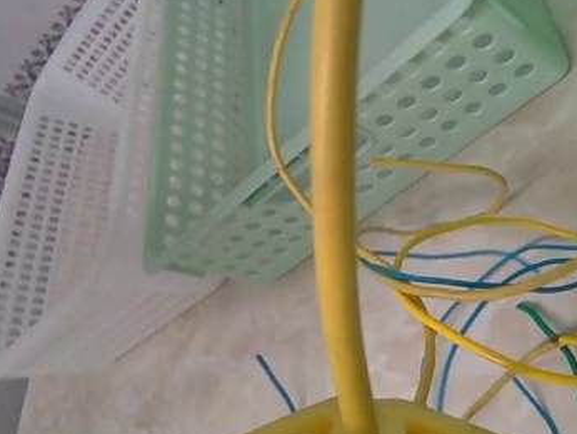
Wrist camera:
Q: What's the z-distance of the point at (552, 122) from the camera? A rough figure will do.
A: The camera is separated from the point at (552, 122) by 28 centimeters.
Q: What depth would a depth sensor at the camera report for the point at (244, 331)? A rough figure will do.
A: The distance between the lens and the point at (244, 331) is 44 centimeters.
Q: Now determine: the point at (82, 92) or the point at (207, 184), which is farther from the camera?
A: Between the point at (82, 92) and the point at (207, 184), the more distant from the lens is the point at (82, 92).
Q: Estimate the distance from the camera to the point at (0, 60). A rough figure will do.
A: The point at (0, 60) has a depth from the camera of 83 centimeters.
Q: I'd like the distance from the camera to the point at (62, 256). A rough figure will do.
A: From the lens, the point at (62, 256) is about 63 centimeters away.
